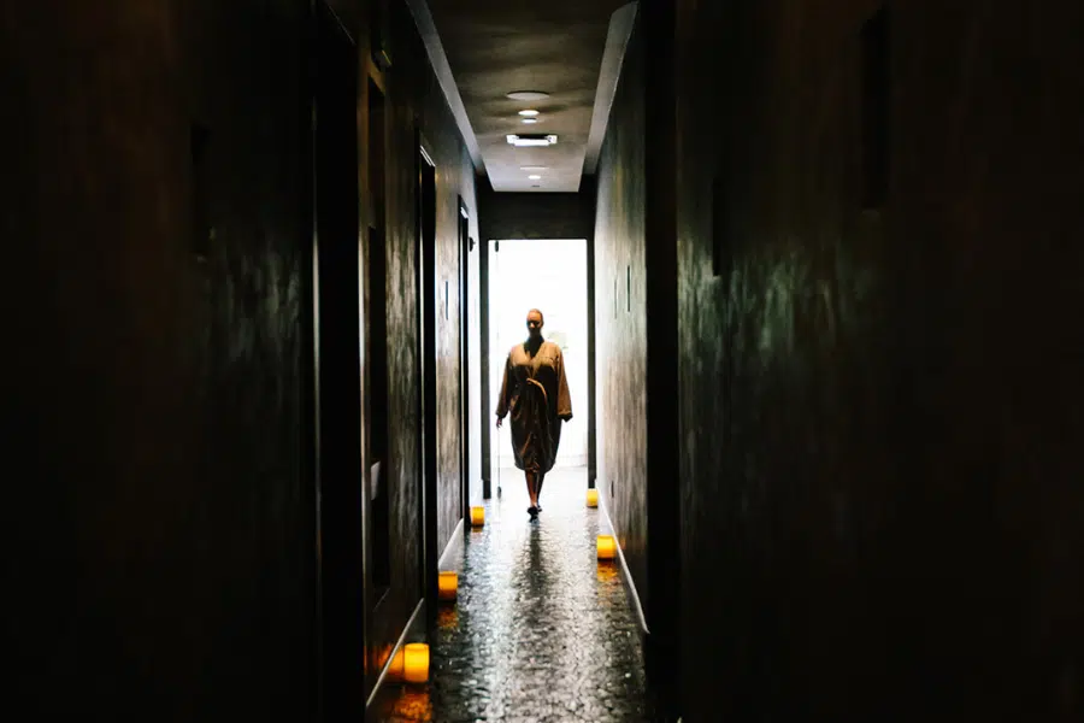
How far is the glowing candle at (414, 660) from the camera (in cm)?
433.6
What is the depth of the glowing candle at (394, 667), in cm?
422.7
